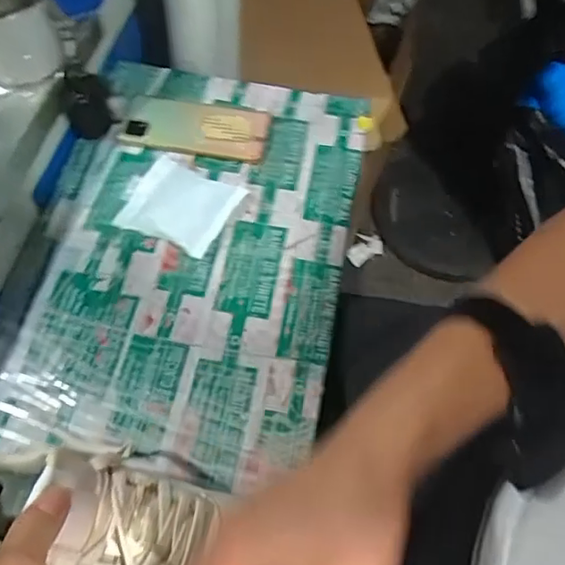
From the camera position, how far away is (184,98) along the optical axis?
0.679 metres

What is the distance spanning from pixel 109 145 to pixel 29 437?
0.331m

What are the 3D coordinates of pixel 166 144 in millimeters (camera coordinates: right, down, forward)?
(-131, -156, 642)

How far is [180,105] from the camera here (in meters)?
0.670

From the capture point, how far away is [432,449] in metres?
0.283

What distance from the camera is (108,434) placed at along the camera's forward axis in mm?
478

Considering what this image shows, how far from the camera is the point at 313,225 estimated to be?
59.9 cm

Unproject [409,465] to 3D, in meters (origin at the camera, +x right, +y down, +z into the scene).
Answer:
(0.062, 0.089, 0.277)

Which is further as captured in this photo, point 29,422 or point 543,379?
point 29,422

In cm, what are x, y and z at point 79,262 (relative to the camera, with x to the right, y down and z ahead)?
(-20.3, -2.0, 56.8)

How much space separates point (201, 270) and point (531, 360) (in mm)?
333

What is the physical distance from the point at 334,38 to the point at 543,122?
521 millimetres

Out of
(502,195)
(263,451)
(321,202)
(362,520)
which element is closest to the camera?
(362,520)

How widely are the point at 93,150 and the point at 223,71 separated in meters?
0.288

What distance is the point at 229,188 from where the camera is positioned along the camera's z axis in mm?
614

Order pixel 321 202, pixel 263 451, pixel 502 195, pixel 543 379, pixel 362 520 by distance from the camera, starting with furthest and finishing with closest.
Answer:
pixel 502 195 > pixel 321 202 > pixel 263 451 > pixel 543 379 > pixel 362 520

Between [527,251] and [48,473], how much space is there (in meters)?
0.316

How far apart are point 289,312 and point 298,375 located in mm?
64

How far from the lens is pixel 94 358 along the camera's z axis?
515 millimetres

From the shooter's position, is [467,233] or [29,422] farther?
[467,233]

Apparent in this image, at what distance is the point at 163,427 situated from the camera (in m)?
0.488

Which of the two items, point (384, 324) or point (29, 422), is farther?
point (384, 324)

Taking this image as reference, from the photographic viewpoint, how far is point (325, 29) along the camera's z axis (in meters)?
1.334
